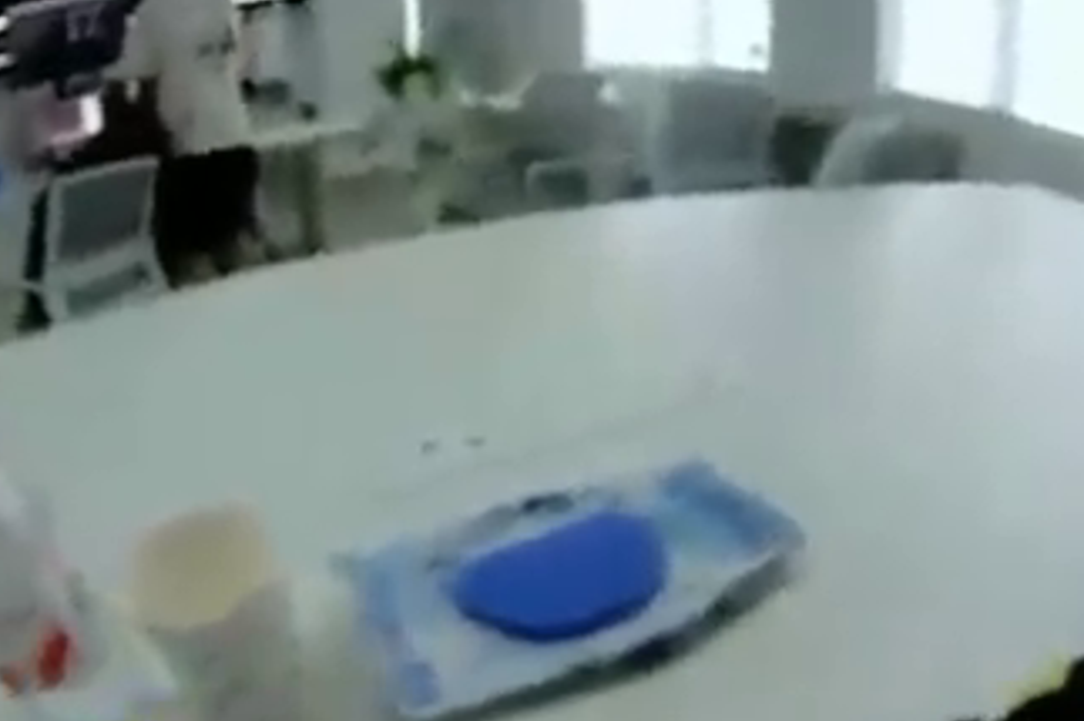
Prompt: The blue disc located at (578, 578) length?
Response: approx. 10.3cm

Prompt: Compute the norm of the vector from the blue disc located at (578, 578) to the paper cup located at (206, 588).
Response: approx. 17.3cm

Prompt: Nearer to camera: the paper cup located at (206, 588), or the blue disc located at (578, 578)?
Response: the paper cup

